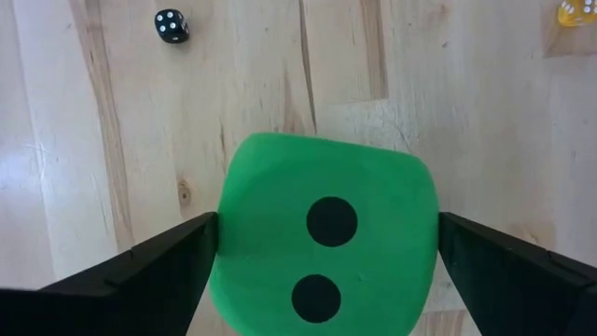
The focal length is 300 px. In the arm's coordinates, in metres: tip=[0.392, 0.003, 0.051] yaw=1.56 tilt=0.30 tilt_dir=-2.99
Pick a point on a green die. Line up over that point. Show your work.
Green die: pixel (324, 264)
Where the gripper would land: (329, 223)
Offset right in the image ≈ -0.002 m
Offset up in the image ≈ -0.012 m
Image right, in the arm's axes = (cos(yaw), sin(yaw)) = (cos(1.56), sin(1.56)) = (0.011, 1.000)
Image up, in the arm's axes = (-sin(yaw), cos(yaw)) = (-1.000, 0.011)
Move = offset right × image right + offset up × image up = -0.002 × (0.011, 1.000) + (-0.012) × (-1.000, 0.011) = (0.012, -0.002) m
Goal = tip + move = (0.392, 0.003) + (0.012, -0.002) = (0.404, 0.001) m
Length of the move = √(0.012² + (-0.002)²) = 0.012 m
Lined up to begin with (within 0.02 m)? 0.012 < 0.02, so yes
